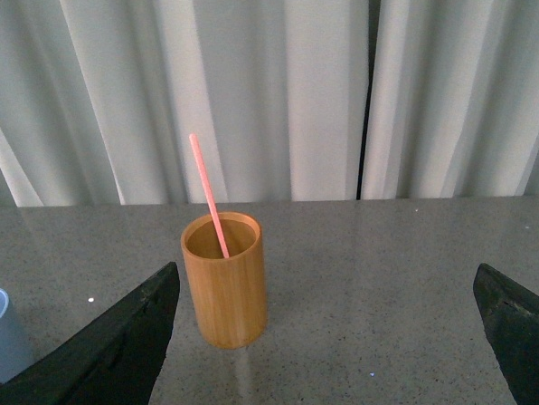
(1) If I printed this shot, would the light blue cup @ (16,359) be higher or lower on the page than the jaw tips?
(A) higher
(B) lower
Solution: (B) lower
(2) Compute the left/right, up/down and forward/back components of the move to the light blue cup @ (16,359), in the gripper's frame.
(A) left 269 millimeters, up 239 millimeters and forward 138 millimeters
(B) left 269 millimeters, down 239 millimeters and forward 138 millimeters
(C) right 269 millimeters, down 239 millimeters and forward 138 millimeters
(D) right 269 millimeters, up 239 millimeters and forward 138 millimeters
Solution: (B) left 269 millimeters, down 239 millimeters and forward 138 millimeters
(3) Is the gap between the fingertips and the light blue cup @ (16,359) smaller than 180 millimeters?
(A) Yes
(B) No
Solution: (B) No
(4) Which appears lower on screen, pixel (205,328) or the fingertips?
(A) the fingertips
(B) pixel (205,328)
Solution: (B) pixel (205,328)
